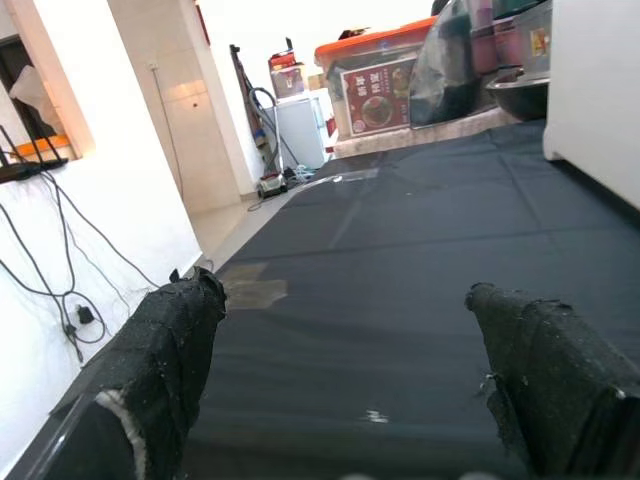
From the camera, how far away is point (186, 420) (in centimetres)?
7.8

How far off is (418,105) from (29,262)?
3.689 ft

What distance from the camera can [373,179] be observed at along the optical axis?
68.9cm

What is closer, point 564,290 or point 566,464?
point 566,464

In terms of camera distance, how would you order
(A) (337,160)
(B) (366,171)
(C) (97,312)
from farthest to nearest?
(C) (97,312) → (A) (337,160) → (B) (366,171)

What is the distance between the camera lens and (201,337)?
8.7 cm

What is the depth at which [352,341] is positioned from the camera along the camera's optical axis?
308mm

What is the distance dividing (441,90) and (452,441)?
3.130 feet

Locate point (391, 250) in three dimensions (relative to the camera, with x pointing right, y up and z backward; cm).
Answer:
(7.1, -1.0, -43.7)

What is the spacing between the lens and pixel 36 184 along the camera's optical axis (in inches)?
46.11

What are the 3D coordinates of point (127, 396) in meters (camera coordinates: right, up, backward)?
(-0.029, -0.022, -0.059)

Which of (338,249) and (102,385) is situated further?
(338,249)

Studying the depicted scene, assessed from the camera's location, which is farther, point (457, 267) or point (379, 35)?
point (379, 35)

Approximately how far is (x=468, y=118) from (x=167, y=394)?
1.059 meters

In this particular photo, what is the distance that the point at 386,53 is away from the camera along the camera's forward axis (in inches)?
39.47

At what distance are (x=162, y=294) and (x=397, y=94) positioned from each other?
1050mm

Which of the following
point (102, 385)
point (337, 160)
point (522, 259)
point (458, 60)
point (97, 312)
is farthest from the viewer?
point (97, 312)

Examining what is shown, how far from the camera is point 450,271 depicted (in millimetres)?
370

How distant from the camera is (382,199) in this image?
58.7cm

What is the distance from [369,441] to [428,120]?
36.71 inches

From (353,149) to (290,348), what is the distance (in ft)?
2.736

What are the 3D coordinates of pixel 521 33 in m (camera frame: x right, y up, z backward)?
(0.399, 0.423, -0.825)

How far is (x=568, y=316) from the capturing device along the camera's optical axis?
0.244ft
